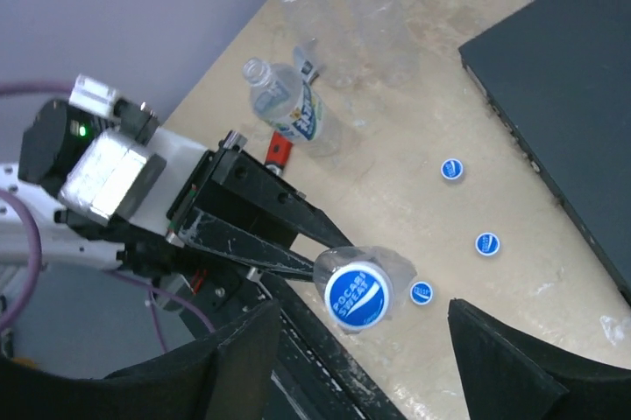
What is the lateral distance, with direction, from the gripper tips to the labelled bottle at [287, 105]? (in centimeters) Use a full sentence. Lining my fingers up with the labelled bottle at [287, 105] takes a sideways move of 9.2 centimeters to the left.
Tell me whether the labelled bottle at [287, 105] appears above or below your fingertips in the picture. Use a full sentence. The labelled bottle at [287, 105] appears above the fingertips in the picture.
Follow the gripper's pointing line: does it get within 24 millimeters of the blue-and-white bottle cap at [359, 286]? Yep.
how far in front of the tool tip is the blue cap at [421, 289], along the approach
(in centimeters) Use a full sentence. Along where the gripper points, the separation between its tips and the blue cap at [421, 289] is 21.1 centimeters.
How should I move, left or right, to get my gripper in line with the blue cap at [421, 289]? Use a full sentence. To bring the tool in line with the blue cap at [421, 289], nudge it right.
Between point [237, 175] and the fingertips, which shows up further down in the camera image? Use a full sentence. In the camera image, the fingertips appear further down.
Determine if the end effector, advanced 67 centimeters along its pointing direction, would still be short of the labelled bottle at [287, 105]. Nope.
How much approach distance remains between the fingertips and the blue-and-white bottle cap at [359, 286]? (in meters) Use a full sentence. For the fingertips to be even with the blue-and-white bottle cap at [359, 286], the arm must advance 0.018 meters.
